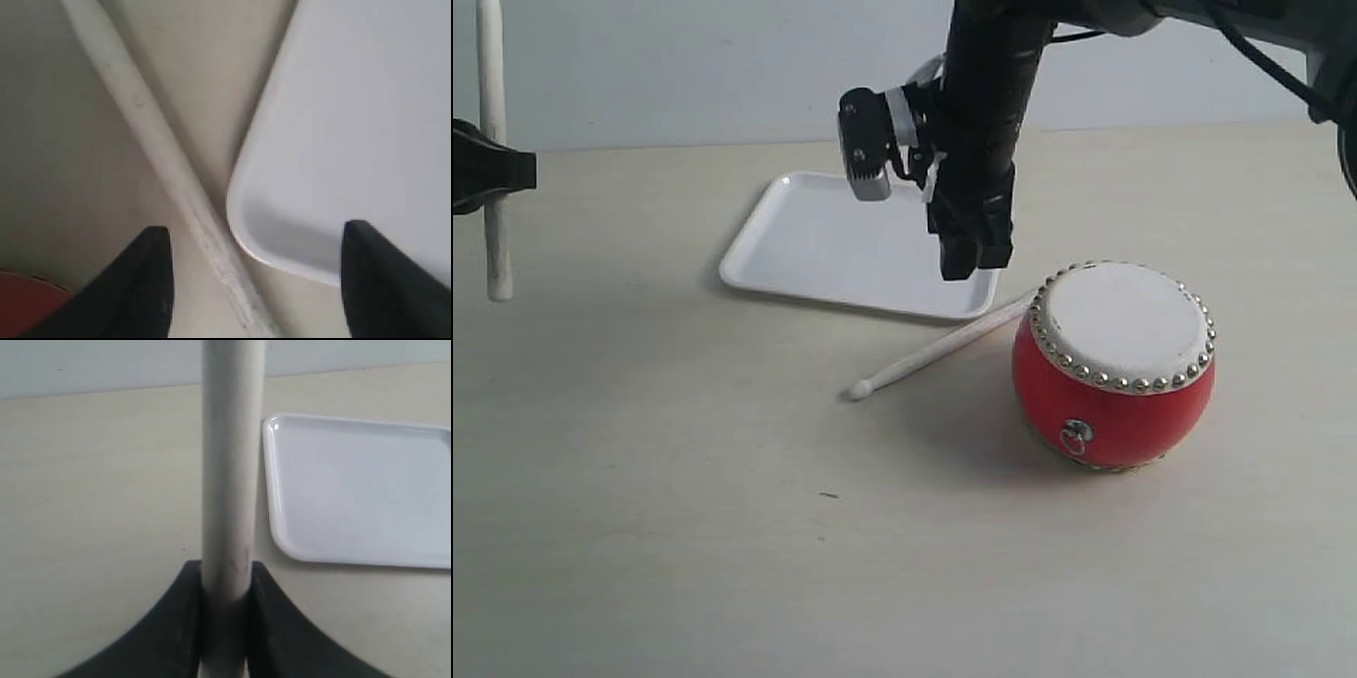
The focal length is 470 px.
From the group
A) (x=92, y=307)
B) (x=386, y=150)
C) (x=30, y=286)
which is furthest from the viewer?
(x=386, y=150)

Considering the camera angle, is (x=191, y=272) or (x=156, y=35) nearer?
(x=156, y=35)

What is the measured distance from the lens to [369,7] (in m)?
0.189

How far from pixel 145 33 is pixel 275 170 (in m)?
0.079

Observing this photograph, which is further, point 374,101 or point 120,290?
point 374,101

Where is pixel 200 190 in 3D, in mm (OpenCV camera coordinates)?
(-10, 9, 201)

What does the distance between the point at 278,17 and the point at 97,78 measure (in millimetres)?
76

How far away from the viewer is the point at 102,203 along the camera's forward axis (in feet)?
0.669

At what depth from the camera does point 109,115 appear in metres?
0.193

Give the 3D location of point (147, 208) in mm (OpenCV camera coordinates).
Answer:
(-33, 17, 206)

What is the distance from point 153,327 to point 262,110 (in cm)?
11.2

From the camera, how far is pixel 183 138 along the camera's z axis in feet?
0.650

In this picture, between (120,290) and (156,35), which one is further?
(156,35)

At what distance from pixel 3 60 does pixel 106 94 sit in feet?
0.130

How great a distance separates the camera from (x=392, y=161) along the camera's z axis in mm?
210

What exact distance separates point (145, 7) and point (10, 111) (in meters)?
0.067

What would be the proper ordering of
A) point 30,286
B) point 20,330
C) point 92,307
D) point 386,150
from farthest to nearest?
point 386,150, point 30,286, point 20,330, point 92,307

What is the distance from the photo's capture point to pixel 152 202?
0.675 feet

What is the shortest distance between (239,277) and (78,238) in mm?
70

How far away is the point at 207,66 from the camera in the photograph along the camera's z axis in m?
0.189

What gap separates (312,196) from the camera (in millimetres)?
210

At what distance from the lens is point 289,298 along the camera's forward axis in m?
0.222

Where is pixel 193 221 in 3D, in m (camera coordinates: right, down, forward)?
(-0.014, 0.022, 0.203)
